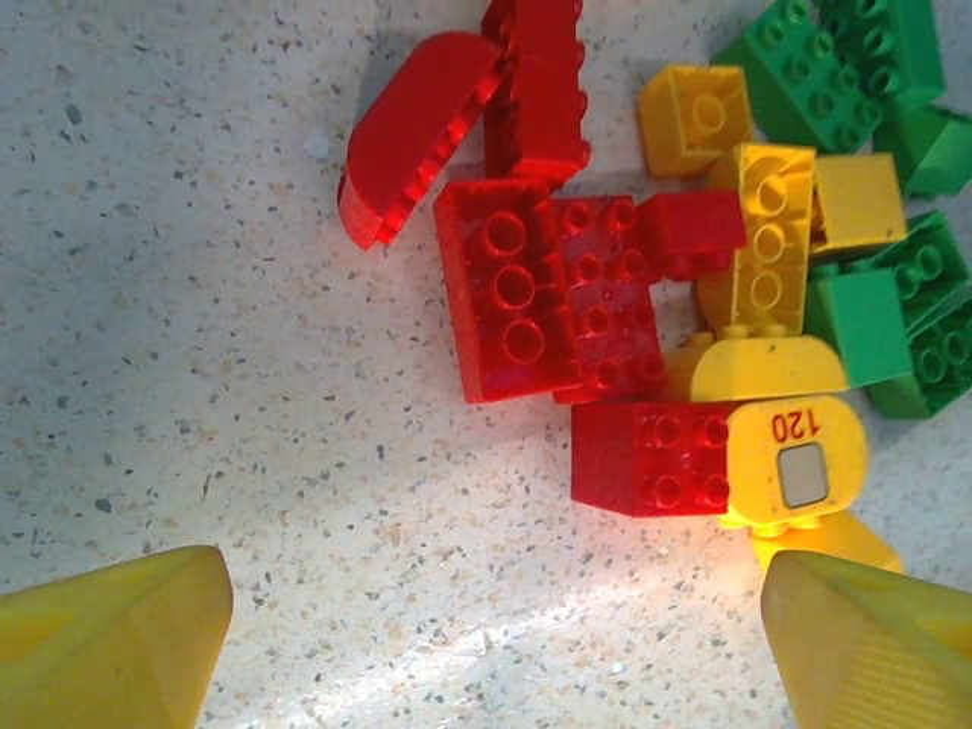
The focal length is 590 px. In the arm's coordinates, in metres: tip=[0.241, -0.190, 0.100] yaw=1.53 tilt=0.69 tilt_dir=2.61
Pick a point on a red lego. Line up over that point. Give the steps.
Red lego: at (416, 122)
Spot straight below the gripper: (388, 512)
Error right in the picture ~ -0.001 m
Error up in the picture ~ 0.105 m
Picture right, in the arm's axes = (cos(yaw), sin(yaw)) = (cos(1.53), sin(1.53)) = (0.041, 0.999)
Picture up, in the arm's axes = (-sin(yaw), cos(yaw)) = (-0.999, 0.041)
Move = error right * picture right + error up * picture up = -0.001 * (0.041, 0.999) + 0.105 * (-0.999, 0.041) = (-0.105, 0.003) m
Target = tip + move = (0.241, -0.190) + (-0.105, 0.003) = (0.136, -0.187) m
Length of the move = sqrt((-0.105)**2 + 0.003**2) = 0.105 m
Lined up already (within 0.02 m)? 0.105 >= 0.02, so no
